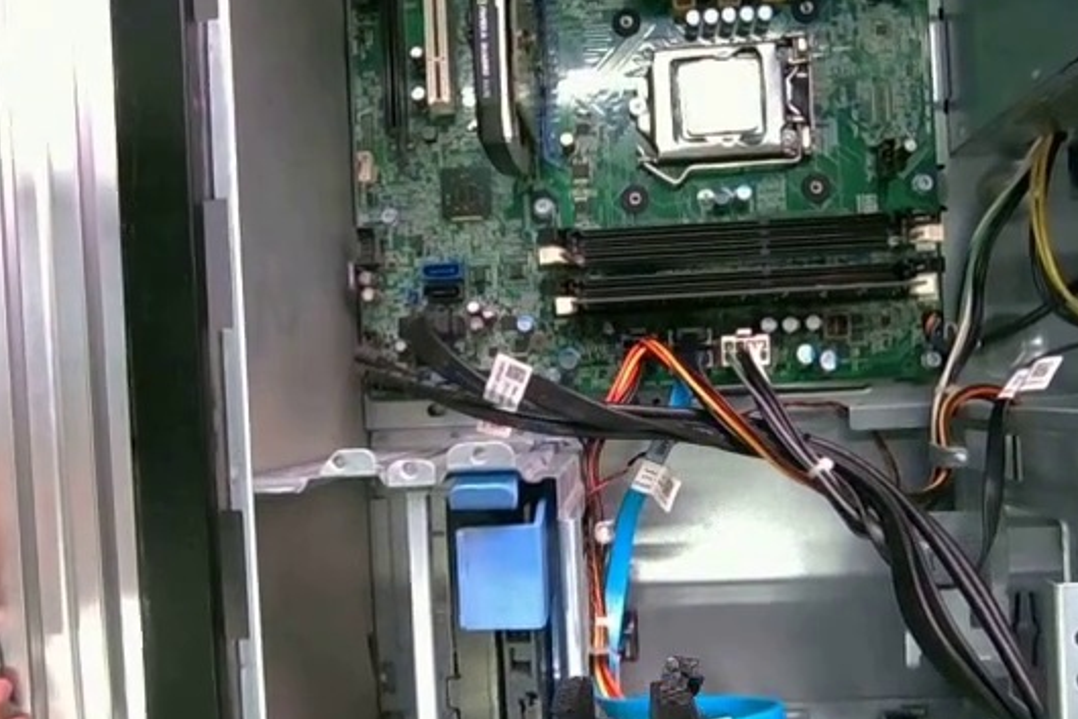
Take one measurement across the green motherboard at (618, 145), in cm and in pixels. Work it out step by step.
Actual size ~ 24.4 cm
Endpoints: (355, 145), (936, 145)
Apparent size = 936 - 355 = 581 px
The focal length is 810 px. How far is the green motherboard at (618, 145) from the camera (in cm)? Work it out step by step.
Depth = focal length * actual size / apparent size = 810 * 24.4 / 581 = 34.0 cm
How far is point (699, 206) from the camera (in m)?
0.336
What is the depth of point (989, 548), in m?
0.263
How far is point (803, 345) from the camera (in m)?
0.326
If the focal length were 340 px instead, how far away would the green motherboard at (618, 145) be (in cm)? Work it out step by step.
Depth = focal length * actual size / apparent size = 340 * 24.4 / 581 = 14.3 cm
